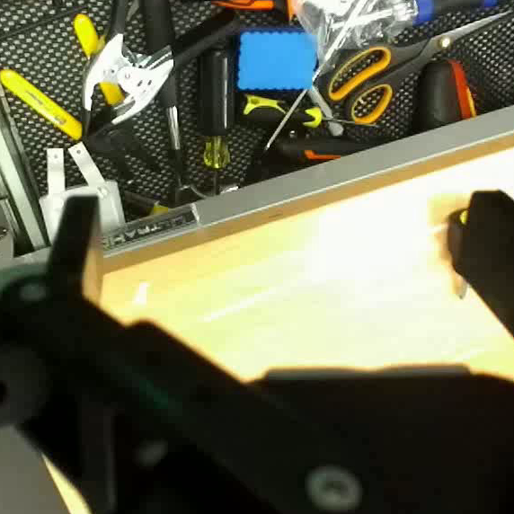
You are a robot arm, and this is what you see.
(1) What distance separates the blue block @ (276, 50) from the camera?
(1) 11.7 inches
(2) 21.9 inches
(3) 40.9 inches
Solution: (2)
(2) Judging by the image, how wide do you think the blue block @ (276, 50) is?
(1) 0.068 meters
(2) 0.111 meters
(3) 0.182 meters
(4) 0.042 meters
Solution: (1)
